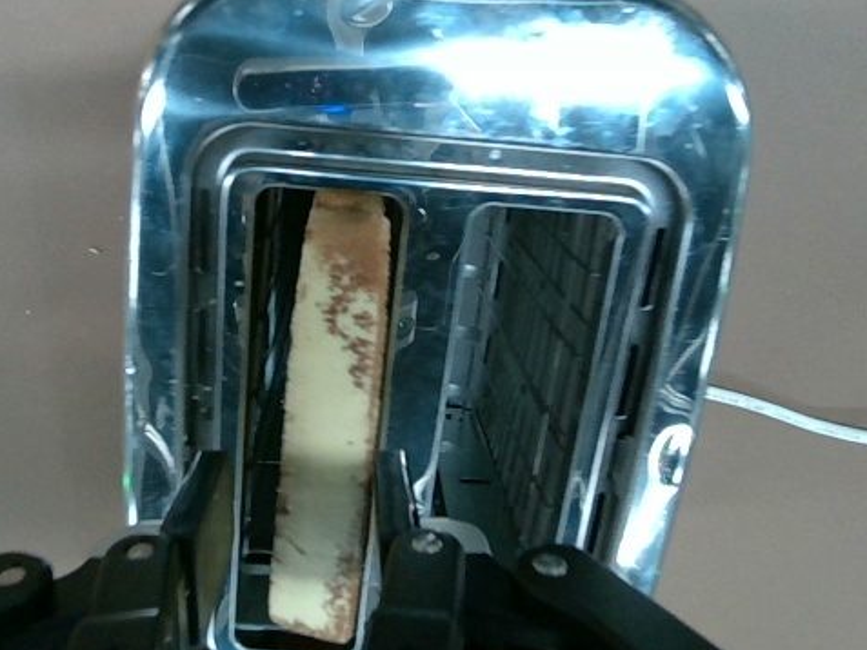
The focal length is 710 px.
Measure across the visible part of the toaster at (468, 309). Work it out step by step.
Actual span ≈ 14.8 cm
Edges: (129, 292), (719, 322)
Span in pixels = √((719 - 129)² + (322 - 292)²) = 591 px
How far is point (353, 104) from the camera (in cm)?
15.9
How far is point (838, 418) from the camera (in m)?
0.379
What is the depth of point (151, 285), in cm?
17.3
